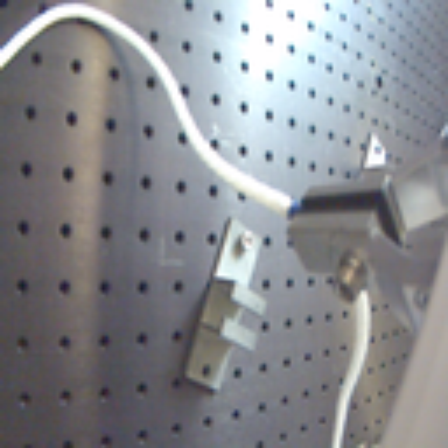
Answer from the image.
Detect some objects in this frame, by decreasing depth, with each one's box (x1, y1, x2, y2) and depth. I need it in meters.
1. metal bracket: [364, 133, 388, 172], 0.371 m
2. metal bracket: [186, 220, 266, 392], 0.227 m
3. perforated metal panel: [0, 0, 448, 448], 0.214 m

